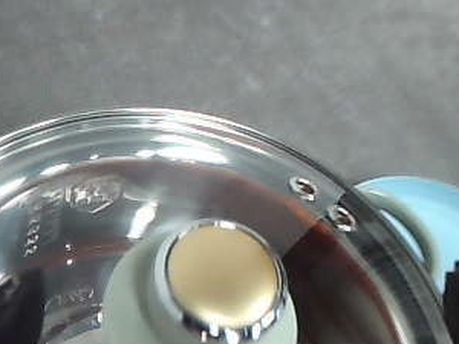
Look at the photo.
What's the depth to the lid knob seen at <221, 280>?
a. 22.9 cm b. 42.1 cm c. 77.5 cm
a. 22.9 cm
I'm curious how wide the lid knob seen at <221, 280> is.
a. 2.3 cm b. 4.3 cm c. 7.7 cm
b. 4.3 cm
